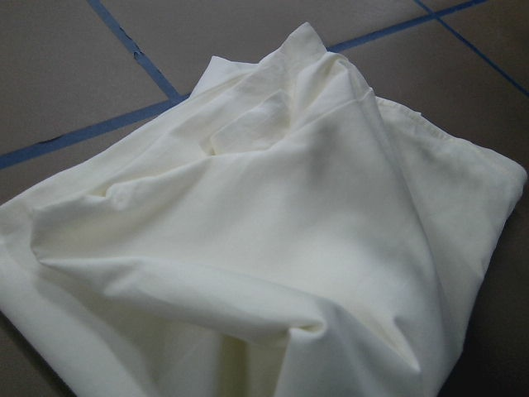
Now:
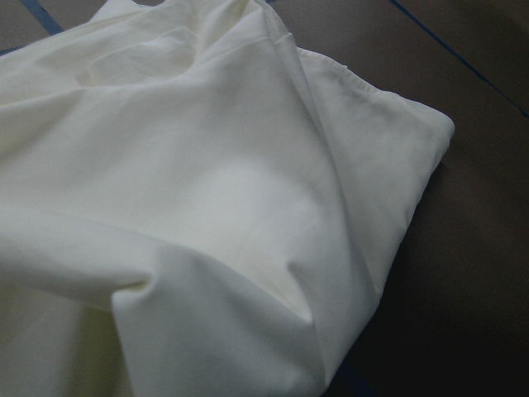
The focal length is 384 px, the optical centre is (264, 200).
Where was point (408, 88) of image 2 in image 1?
[479, 131]
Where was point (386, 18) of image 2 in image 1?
[455, 57]
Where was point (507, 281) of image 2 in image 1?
out of view
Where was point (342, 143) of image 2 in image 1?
[420, 192]
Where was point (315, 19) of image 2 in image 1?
[388, 63]
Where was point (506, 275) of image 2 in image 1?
out of view
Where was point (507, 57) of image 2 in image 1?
out of view
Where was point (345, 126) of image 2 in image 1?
[422, 174]
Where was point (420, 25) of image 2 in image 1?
[488, 62]
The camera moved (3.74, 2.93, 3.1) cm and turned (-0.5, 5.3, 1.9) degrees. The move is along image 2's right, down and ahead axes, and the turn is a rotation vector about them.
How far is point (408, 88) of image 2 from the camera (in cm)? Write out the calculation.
Same point in image 1: (479, 131)
Lens distortion: small
Corrected for the turn = (479, 131) rotated by (0.5, -5.3, -1.9) degrees = (433, 125)
Disparity in y = 125 - 88 = 37 px
Pixels from centre = 125 - 200 = -75 px
Depth = (focal length * move down - pixels from centre * move ahead) / disparity = (384 * 2.93 - (-75) * 3.1) / 37 = (1125.12 - (-232.5)) / 37 = 1357.62 / 37 = 36.7 cm
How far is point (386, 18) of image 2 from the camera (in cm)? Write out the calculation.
Same point in image 1: (455, 57)
Lens distortion: small
Corrected for the turn = (455, 57) rotated by (0.5, -5.3, -1.9) degrees = (408, 53)
Disparity in y = 53 - 18 = 35 px
Pixels from centre = 53 - 200 = -147 px
Depth = (focal length * move down - pixels from centre * move ahead) / disparity = (384 * 2.93 - (-147) * 3.1) / 35 = (1125.12 - (-455.7)) / 35 = 1580.82 / 35 = 45.2 cm
